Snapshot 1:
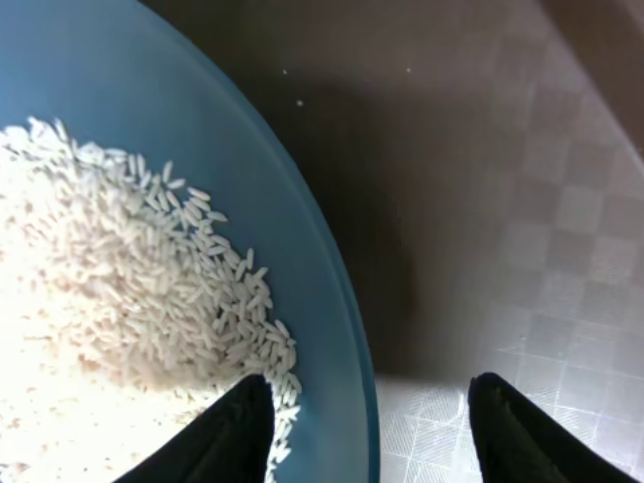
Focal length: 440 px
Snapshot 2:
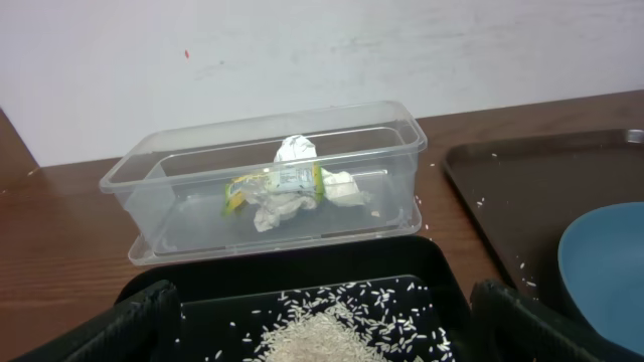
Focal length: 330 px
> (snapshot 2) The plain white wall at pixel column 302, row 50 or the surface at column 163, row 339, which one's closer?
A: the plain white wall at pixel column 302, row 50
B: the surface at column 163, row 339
B
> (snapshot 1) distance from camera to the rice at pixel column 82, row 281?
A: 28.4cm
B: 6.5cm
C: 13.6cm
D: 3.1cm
C
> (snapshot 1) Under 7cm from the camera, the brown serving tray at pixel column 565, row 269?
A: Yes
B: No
B
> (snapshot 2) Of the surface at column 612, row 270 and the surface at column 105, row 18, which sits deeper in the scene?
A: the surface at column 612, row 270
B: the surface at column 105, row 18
B
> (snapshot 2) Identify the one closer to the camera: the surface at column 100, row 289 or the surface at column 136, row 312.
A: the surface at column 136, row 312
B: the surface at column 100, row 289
A
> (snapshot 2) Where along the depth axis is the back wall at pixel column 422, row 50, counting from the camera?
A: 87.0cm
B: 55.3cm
B
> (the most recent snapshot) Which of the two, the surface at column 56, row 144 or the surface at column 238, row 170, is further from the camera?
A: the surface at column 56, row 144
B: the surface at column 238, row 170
A
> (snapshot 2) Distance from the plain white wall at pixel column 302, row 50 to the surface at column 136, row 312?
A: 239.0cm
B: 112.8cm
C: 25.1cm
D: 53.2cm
D
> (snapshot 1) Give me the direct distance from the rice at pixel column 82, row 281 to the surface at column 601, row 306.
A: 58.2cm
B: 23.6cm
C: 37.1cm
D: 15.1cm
D
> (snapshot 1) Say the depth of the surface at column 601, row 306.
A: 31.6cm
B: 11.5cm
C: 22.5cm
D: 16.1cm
B
